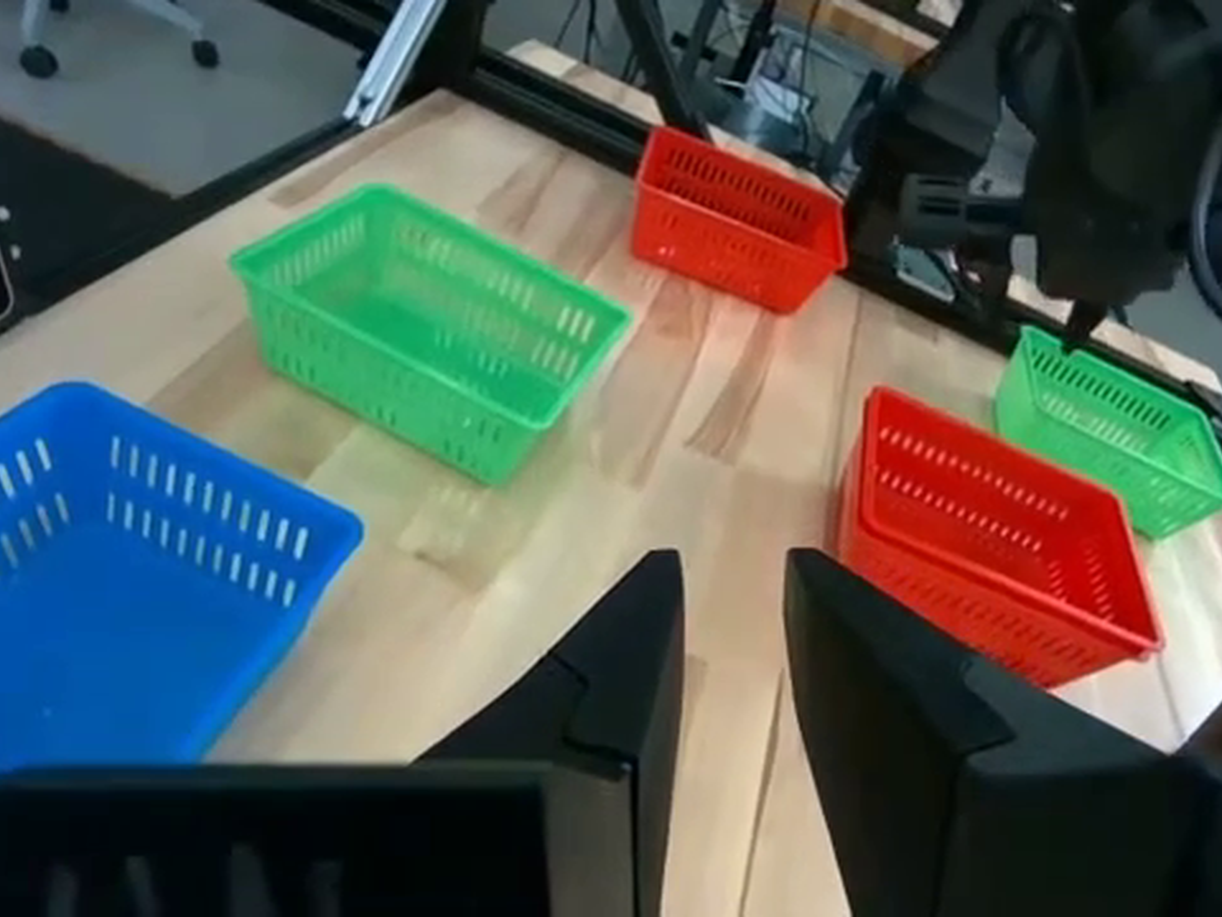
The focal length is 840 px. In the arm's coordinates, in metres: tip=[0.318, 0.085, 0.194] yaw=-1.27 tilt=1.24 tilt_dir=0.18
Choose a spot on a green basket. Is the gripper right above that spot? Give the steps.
Green basket: pixel (411, 317)
Going straight down, the gripper lands: below the picture
Error right in the picture ≈ -0.094 m
Error up in the picture ≈ 0.316 m
Picture right, in the arm's axes = (cos(yaw), sin(yaw)) = (cos(-1.27), sin(-1.27)) = (0.296, -0.955)
Picture up, in the arm's axes = (-sin(yaw), cos(yaw)) = (0.955, 0.296)
Move = error right × picture right + error up × picture up = -0.094 × (0.296, -0.955) + 0.316 × (0.955, 0.296) = (0.274, 0.183) m
Target = tip + move = (0.318, 0.085) + (0.274, 0.183) = (0.592, 0.268) m
Distance to move = √(0.274² + 0.183²) = 0.329 m
Lined up (within 0.02 m)? 0.329 ≥ 0.02, so no
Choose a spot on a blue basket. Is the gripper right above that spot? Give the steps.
Blue basket: pixel (105, 564)
Going straight down, the gripper lands: below the picture
Error right in the picture ≈ -0.154 m
Error up in the picture ≈ 0.124 m
Picture right, in the arm's axes = (cos(yaw), sin(yaw)) = (cos(-1.27), sin(-1.27)) = (0.296, -0.955)
Picture up, in the arm's axes = (-sin(yaw), cos(yaw)) = (0.955, 0.296)
Move = error right × picture right + error up × picture up = -0.154 × (0.296, -0.955) + 0.124 × (0.955, 0.296) = (0.073, 0.184) m
Target = tip + move = (0.318, 0.085) + (0.073, 0.184) = (0.391, 0.269) m
Distance to move = √(0.073² + 0.184²) = 0.198 m
Lined up (within 0.02 m)? 0.198 ≥ 0.02, so no
